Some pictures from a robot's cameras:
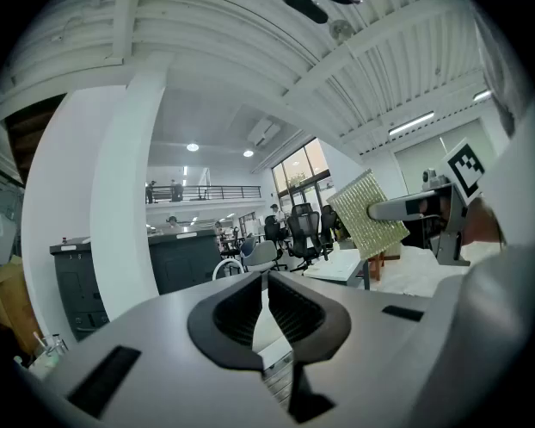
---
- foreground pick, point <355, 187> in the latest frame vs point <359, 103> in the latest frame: Point <355, 187> in the latest frame.
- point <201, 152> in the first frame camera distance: 514 centimetres.
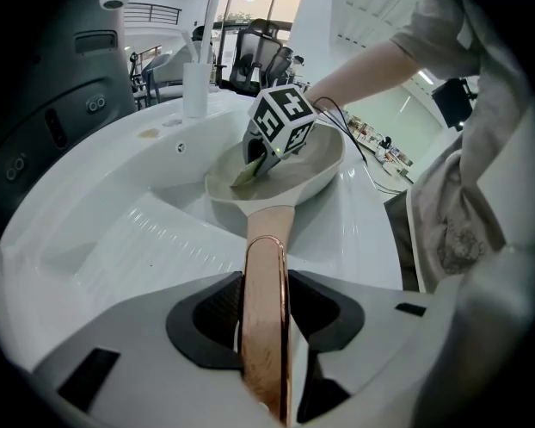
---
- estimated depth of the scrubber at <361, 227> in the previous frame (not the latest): 19 centimetres.
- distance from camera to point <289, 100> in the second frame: 14 centimetres.
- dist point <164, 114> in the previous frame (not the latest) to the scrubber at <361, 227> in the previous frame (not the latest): 517 centimetres.
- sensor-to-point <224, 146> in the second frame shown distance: 32 centimetres.
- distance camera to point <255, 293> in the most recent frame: 8 centimetres.
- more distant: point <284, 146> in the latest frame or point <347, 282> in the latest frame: Point <284, 146> in the latest frame.
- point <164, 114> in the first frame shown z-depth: 270 centimetres.
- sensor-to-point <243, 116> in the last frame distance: 34 centimetres.
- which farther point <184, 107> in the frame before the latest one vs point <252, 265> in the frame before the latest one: Point <184, 107> in the frame before the latest one.
